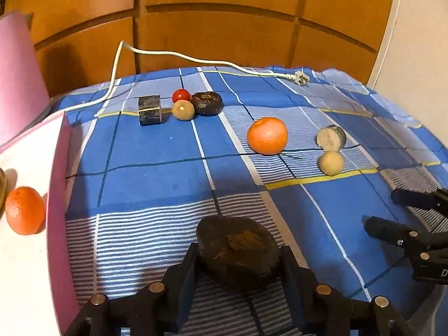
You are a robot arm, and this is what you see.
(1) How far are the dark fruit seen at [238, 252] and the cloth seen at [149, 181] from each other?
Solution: Somewhere around 10.2 cm.
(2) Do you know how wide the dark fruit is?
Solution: Probably around 4.4 cm.
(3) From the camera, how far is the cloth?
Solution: 15.7 cm.
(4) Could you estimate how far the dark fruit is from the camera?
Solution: It's 10.2 cm away.
